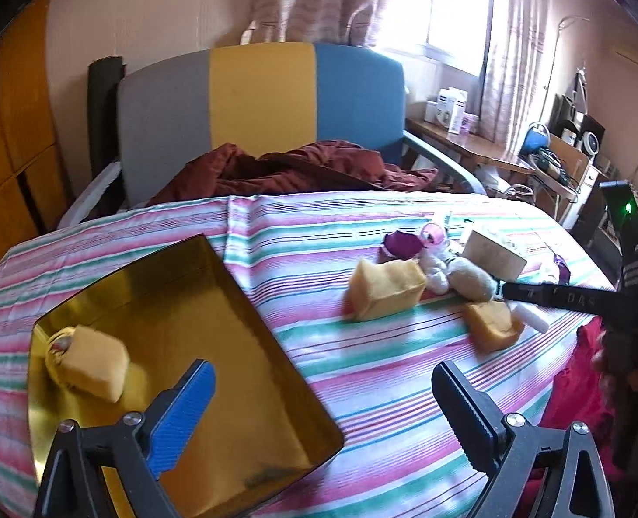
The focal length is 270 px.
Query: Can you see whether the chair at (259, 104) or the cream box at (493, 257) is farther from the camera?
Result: the chair
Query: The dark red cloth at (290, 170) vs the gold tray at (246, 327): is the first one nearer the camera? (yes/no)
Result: no
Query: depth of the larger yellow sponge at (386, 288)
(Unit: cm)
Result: 26.9 cm
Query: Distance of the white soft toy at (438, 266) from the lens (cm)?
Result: 32.6 cm
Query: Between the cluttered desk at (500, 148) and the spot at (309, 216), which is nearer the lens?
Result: the spot at (309, 216)
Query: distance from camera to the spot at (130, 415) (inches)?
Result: 2.4 in
